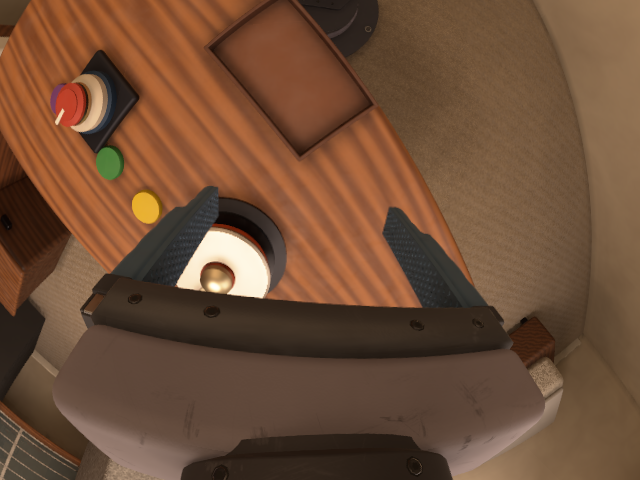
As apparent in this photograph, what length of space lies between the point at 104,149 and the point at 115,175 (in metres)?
0.050

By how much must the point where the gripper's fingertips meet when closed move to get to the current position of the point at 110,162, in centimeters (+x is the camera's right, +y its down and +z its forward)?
(-33.8, -10.8, 15.6)

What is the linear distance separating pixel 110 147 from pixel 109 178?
54mm

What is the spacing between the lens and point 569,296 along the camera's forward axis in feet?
5.681

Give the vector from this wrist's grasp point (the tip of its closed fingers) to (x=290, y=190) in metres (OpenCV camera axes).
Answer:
(-0.033, -0.055, 0.220)

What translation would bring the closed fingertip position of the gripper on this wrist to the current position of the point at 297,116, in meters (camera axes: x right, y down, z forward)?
(-0.020, -0.154, 0.165)

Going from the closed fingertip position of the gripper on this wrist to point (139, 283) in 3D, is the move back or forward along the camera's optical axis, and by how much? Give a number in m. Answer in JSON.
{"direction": "back", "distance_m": 0.134}

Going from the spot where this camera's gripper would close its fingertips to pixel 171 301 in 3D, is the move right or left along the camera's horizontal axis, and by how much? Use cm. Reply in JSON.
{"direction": "left", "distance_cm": 2.9}

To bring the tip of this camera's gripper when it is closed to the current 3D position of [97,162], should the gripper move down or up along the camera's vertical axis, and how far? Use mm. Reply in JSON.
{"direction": "up", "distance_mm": 111}

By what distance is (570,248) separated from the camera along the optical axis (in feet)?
4.854

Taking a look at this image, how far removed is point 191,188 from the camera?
41.2 cm

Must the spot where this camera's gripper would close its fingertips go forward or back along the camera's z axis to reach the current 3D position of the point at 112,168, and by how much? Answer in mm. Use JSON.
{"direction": "forward", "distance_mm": 162}

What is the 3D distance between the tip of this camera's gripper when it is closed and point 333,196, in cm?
23.7

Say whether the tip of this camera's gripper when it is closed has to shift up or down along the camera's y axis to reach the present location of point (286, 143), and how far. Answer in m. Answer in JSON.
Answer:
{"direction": "up", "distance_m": 0.112}

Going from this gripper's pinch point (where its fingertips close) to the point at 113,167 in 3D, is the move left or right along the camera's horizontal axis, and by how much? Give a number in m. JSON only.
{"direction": "left", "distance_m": 0.334}

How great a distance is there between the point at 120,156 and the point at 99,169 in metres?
0.053

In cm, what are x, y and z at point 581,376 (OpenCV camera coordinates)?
(284.2, 148.3, 181.1)

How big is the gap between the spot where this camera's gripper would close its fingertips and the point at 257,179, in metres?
0.235

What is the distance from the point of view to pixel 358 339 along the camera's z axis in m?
0.069

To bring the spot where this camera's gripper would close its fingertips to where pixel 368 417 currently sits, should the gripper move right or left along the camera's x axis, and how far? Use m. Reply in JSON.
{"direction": "right", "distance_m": 0.022}
